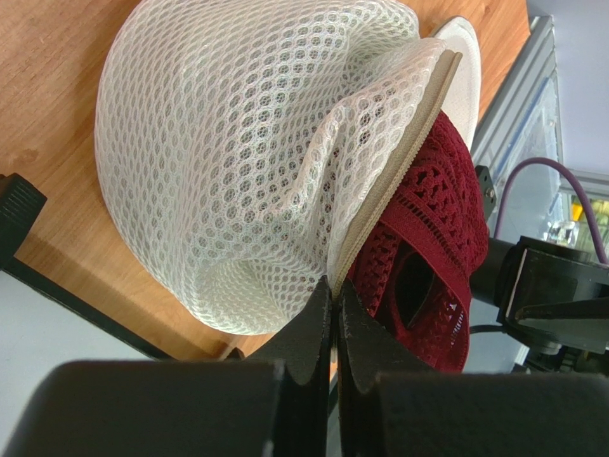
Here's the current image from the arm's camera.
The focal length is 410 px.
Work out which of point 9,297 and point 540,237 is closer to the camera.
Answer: point 9,297
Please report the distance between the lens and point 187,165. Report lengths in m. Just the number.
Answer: 0.127
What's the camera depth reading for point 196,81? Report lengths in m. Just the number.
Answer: 0.126
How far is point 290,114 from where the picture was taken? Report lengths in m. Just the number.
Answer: 0.121
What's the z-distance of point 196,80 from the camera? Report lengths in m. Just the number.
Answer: 0.126
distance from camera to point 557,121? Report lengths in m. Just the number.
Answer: 0.570
